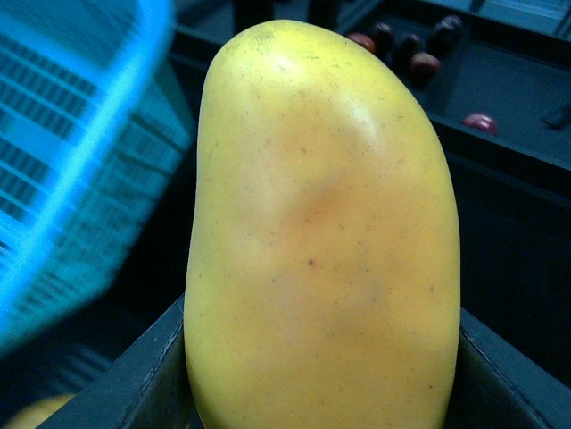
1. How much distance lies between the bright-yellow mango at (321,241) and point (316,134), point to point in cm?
1.9cm
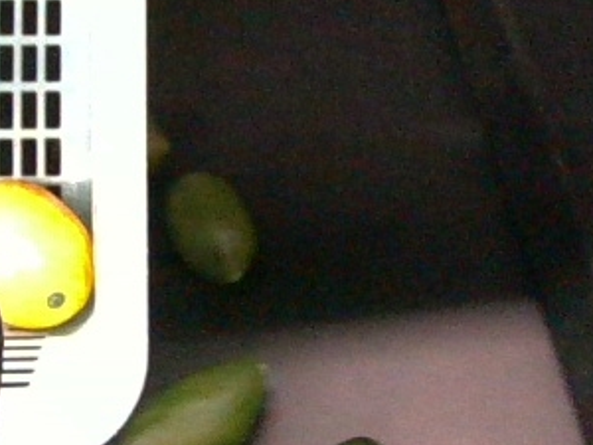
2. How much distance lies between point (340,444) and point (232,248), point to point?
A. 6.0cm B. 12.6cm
B.
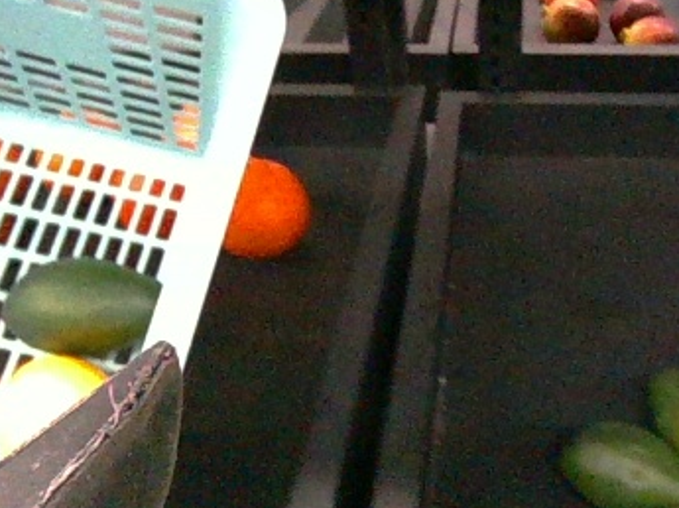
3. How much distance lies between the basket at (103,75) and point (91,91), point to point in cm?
2.0cm
